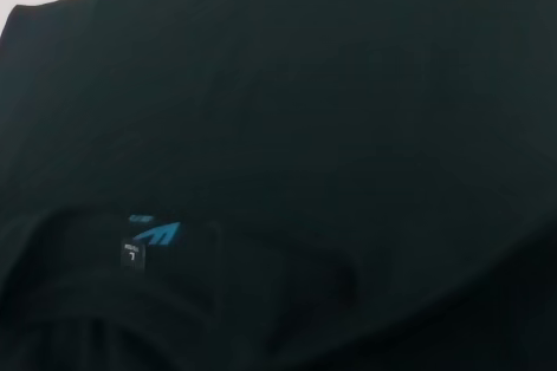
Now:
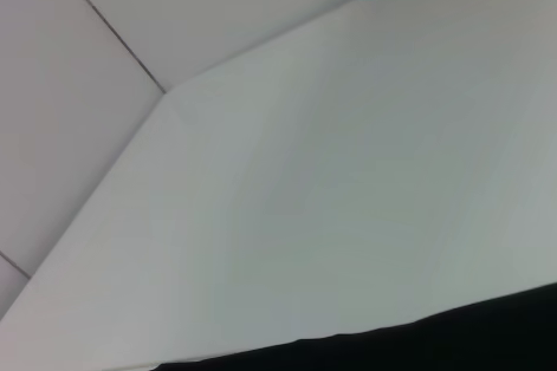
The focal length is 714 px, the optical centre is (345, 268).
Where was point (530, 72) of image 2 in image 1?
out of view
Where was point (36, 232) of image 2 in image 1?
out of view
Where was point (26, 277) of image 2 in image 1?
out of view
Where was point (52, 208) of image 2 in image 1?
out of view
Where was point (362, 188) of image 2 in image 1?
out of view
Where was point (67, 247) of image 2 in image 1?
out of view
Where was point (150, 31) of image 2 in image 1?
out of view
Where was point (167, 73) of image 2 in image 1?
out of view
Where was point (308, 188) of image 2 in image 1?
out of view
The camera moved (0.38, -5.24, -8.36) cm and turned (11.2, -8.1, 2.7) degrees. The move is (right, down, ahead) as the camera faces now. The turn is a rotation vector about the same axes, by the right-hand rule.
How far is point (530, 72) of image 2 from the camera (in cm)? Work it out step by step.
In image 1: out of view, so can't triangulate
Estimated depth ≈ 60.9 cm
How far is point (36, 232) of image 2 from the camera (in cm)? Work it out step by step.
In image 1: out of view, so can't triangulate
Estimated depth ≈ 100.5 cm
